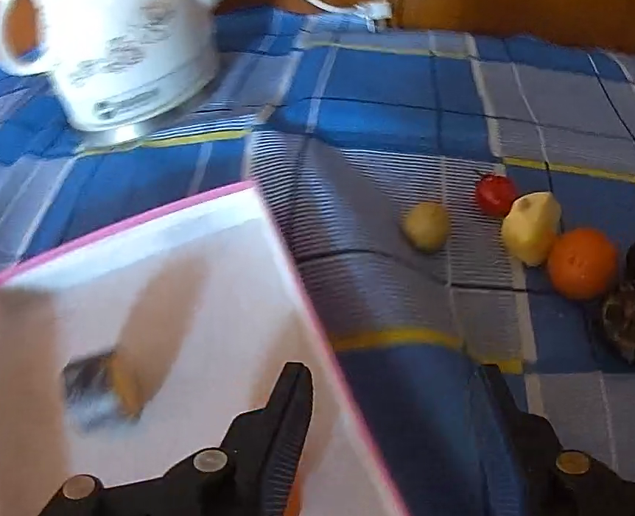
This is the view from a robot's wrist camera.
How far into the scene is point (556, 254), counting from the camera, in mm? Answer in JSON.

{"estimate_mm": 216}

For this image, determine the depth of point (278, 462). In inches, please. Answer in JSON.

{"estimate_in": 3.3}

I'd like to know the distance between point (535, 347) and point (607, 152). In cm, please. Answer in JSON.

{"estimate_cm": 19.5}

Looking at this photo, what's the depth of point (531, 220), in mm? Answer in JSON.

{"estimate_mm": 213}

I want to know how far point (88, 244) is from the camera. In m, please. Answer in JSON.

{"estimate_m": 0.239}

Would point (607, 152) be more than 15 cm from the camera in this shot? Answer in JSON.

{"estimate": true}

